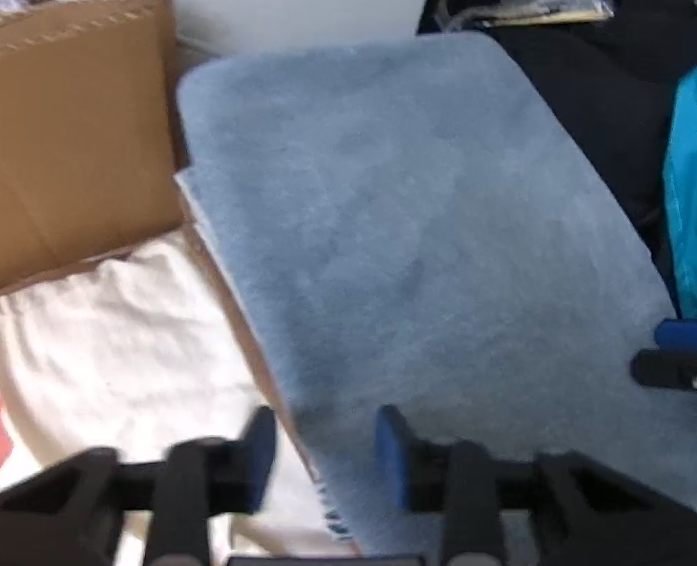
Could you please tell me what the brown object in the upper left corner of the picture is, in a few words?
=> Part of a cardboard box
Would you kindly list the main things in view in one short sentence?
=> There is a grey-blue cloth, a cream cloth, brown cardboard, some black material, a bit of turquoise material and black gripper fingers.
Looking at this photo, what's the depth of the point located at 606,88? In cm, please. Tell me briefly.
=> Roughly 39.8 centimeters.
From where this photo was taken, how far away is the point located at 56,363? In cm, please. Tell me briefly.
=> Its depth is about 31.2 centimeters.
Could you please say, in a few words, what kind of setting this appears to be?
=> A cluttered indoor space
